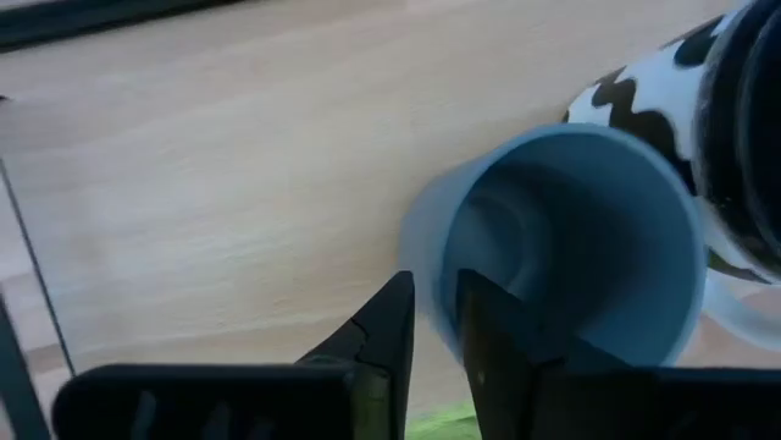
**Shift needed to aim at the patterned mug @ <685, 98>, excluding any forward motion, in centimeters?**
9.1 cm right; 5.0 cm up.

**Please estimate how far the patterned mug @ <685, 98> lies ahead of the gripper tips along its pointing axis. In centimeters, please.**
4.6 cm.

